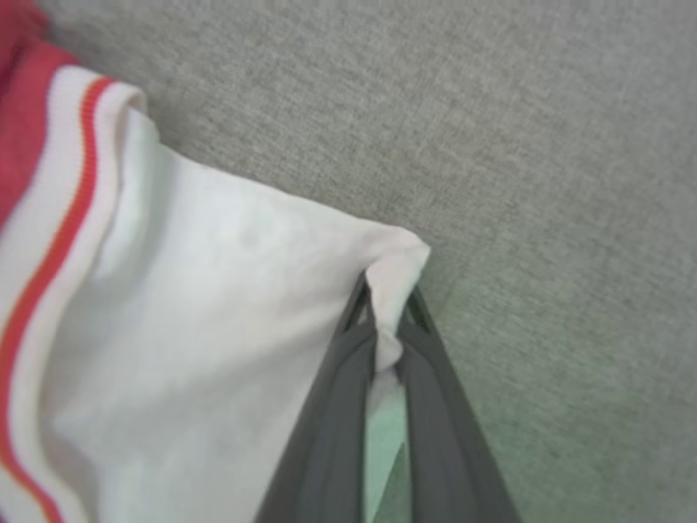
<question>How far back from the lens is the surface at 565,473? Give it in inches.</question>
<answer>Roughly 3.8 inches.</answer>
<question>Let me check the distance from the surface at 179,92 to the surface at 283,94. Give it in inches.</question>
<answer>My estimate is 0.9 inches.</answer>
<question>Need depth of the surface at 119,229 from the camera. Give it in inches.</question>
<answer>About 3.0 inches from the camera.</answer>
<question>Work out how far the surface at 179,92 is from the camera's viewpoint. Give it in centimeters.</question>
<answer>Around 8.6 centimeters.</answer>
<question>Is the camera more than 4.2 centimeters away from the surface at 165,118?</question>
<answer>Yes.</answer>
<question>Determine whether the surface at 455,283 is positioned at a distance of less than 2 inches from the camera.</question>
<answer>No.</answer>
